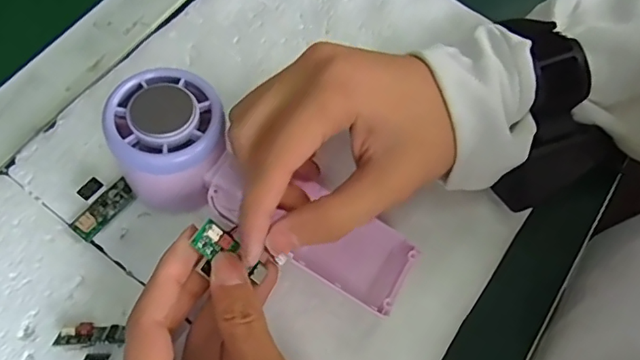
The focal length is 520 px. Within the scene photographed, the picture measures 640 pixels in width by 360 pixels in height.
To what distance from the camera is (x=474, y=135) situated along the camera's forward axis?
245mm

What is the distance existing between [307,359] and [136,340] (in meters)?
0.089

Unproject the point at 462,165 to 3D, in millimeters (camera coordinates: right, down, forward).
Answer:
(71, -7, 259)

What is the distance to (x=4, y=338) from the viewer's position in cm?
25.3

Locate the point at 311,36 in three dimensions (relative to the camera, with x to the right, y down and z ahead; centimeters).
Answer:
(-0.6, -9.4, 34.2)

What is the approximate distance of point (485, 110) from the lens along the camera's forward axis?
241 millimetres

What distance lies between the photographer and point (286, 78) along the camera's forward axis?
0.227 meters

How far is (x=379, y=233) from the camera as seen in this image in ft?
0.872

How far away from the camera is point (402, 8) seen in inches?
14.10

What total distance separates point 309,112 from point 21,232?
17.0 cm

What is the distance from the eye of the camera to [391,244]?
0.870ft

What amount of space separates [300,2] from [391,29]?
6.4cm

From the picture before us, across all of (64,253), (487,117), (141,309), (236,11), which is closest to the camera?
(141,309)

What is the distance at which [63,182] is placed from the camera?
0.935 feet

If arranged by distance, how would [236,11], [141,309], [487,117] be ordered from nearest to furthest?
1. [141,309]
2. [487,117]
3. [236,11]

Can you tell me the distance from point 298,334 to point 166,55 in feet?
0.610

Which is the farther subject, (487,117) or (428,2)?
(428,2)

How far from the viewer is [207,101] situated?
0.253 m

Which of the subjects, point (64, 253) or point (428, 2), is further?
point (428, 2)

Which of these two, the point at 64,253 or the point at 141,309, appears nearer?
the point at 141,309

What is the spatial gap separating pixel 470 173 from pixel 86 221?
19.8 centimetres

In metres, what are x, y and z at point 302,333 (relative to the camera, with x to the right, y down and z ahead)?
(-0.009, 0.078, 0.265)

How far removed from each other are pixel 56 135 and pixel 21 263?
0.242 ft
